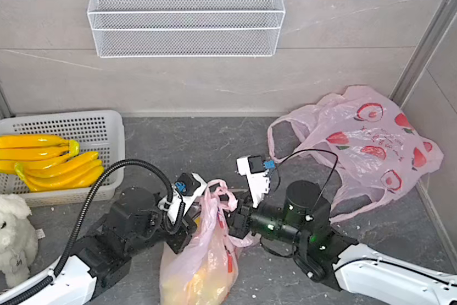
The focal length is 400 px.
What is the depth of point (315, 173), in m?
1.113
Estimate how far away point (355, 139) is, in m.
1.074
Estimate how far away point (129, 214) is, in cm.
58.5
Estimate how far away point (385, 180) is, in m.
1.007
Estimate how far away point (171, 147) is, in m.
1.151
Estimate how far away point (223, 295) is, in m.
0.788
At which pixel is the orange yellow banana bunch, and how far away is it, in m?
(43, 163), 1.069 m
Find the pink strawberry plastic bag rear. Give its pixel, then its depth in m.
(373, 149), 1.041 m
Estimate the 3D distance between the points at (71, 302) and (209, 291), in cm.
32.6
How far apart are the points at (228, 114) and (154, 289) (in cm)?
60.1
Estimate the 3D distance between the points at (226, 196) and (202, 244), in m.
0.098
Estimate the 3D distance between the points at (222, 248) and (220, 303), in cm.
11.4
